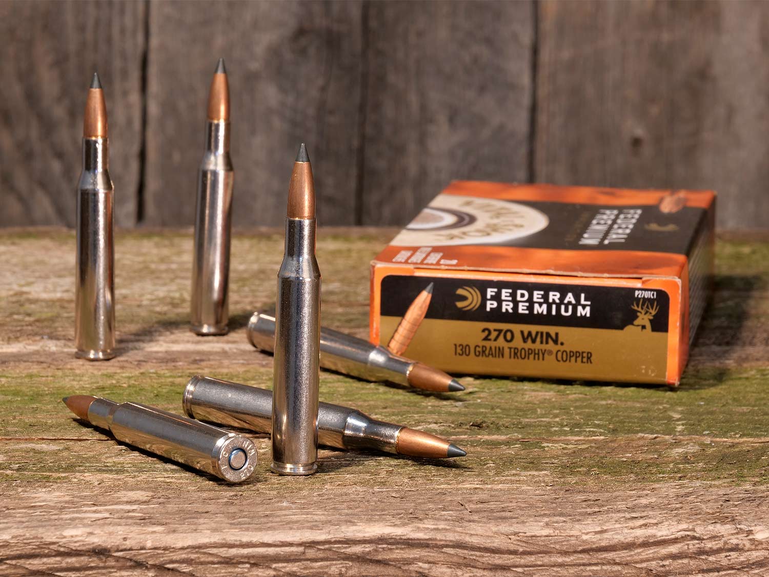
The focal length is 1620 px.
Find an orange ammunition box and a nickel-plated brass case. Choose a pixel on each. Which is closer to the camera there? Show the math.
Orange ammunition box: pixel (552, 280), depth ≈ 47.7 cm
Nickel-plated brass case: pixel (296, 354), depth ≈ 40.3 cm
Depths: 40.3 < 47.7
Closer to the camera: nickel-plated brass case
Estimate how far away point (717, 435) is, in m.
0.44
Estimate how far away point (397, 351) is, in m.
0.49
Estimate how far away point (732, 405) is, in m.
0.46
